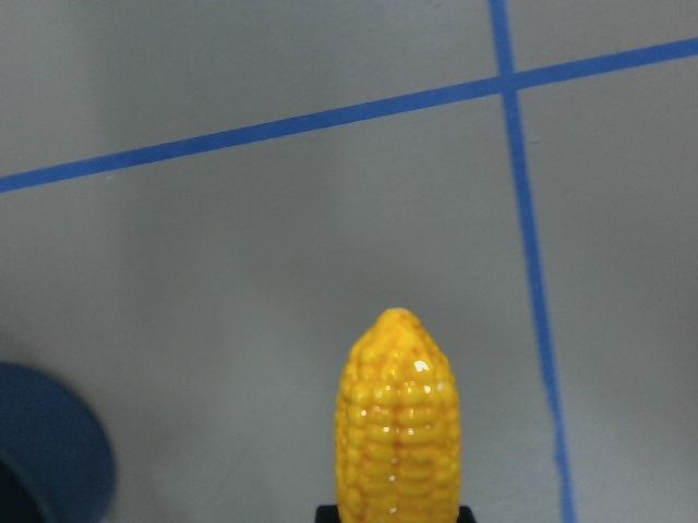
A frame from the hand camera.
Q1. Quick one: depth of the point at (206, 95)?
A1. 12.4 in.

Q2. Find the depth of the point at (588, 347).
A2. 13.3 in.

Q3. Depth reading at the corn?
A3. 5.2 in.

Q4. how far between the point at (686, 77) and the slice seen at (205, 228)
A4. Slice not visible.

